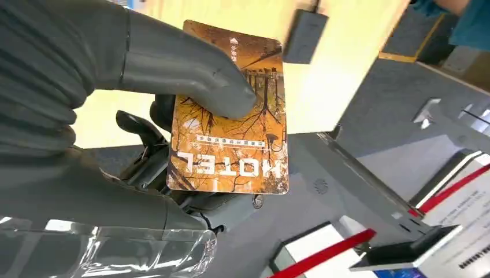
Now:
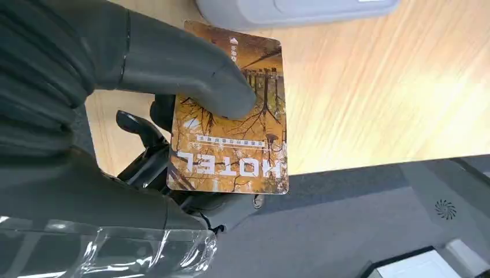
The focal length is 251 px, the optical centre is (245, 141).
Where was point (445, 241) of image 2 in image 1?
[337, 216]
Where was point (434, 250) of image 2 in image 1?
[330, 224]
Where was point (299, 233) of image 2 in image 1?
hidden
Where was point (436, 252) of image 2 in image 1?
[331, 225]
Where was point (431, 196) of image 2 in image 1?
[312, 176]
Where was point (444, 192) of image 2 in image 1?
[320, 172]
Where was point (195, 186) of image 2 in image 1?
moved
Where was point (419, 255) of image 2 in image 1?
[319, 229]
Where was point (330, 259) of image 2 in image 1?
[243, 242]
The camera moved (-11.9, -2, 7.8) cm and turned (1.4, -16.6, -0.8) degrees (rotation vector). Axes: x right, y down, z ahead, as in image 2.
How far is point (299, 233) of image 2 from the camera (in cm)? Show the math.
In image 1: hidden, so can't triangulate
Depth ≈ 190.4 cm
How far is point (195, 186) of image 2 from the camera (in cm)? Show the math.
In image 1: it moved, so can't triangulate
Depth ≈ 10.2 cm
